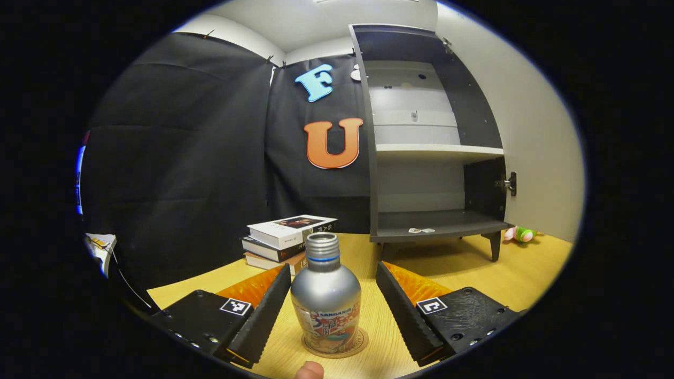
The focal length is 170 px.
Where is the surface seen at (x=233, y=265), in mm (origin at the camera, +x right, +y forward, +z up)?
(-296, 378, -244)

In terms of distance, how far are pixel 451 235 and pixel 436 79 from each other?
28.63 inches

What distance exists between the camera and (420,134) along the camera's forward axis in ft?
1.736

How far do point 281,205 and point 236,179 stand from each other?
0.914 feet

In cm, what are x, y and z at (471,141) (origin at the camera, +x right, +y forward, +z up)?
(44.6, 41.9, 18.2)

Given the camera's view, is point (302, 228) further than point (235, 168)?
No

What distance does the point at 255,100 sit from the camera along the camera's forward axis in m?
0.766

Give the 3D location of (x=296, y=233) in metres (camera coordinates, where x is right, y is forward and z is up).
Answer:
(-0.100, 0.400, -0.123)

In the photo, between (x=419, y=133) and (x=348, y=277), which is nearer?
(x=348, y=277)

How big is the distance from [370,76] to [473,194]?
0.665 meters

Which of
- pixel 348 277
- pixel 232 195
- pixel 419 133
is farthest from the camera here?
pixel 232 195

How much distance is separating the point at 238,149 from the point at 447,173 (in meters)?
0.902

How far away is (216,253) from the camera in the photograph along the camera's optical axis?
60.5 cm

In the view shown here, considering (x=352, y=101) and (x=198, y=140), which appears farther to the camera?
(x=352, y=101)

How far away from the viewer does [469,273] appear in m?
0.274

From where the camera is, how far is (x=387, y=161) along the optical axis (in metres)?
0.451

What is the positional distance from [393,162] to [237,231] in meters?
0.757

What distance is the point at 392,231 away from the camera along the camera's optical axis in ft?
1.104

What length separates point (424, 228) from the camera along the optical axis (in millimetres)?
333

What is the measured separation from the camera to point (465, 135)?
44.6cm

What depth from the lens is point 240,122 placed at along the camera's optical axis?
2.337 feet

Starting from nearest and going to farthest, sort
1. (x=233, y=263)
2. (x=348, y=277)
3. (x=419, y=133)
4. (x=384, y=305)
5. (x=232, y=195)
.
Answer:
(x=348, y=277) → (x=384, y=305) → (x=233, y=263) → (x=419, y=133) → (x=232, y=195)

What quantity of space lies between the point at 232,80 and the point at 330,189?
0.892 metres
